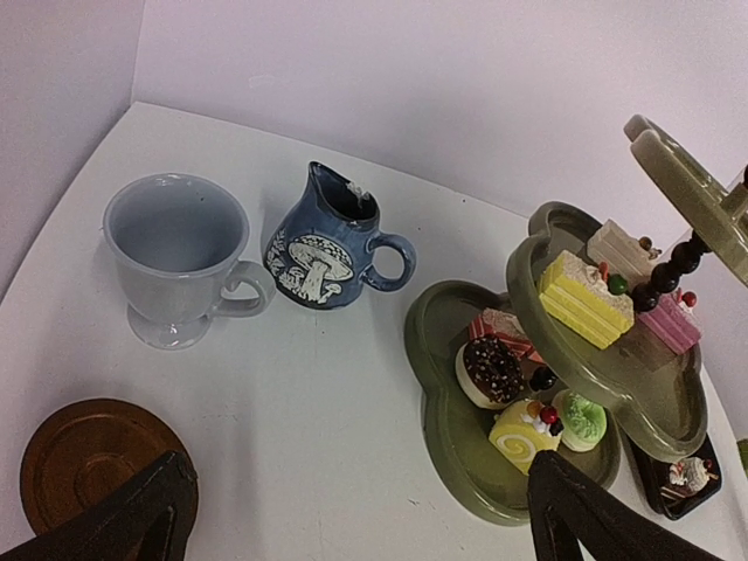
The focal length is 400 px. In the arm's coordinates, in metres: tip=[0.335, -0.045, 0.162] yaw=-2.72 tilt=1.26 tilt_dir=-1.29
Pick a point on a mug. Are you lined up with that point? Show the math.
Mug: pixel (175, 228)
Going straight down, the gripper lands at: (253, 537)
Gap right in the image ≈ -0.095 m
Gap up in the image ≈ 0.167 m
Image right, in the arm's axes = (cos(yaw), sin(yaw)) = (cos(-2.72), sin(-2.72)) = (-0.912, -0.409)
Image up, in the arm's axes = (-sin(yaw), cos(yaw)) = (0.409, -0.912)
Move = gap right * image right + gap up * image up = -0.095 * (-0.912, -0.409) + 0.167 * (0.409, -0.912) = (0.155, -0.113) m
Goal = tip + move = (0.335, -0.045) + (0.155, -0.113) = (0.490, -0.158) m
Length of the move = sqrt(0.155^2 + (-0.113)^2) = 0.192 m
Lined up (within 0.02 m)? 0.192 >= 0.02, so no
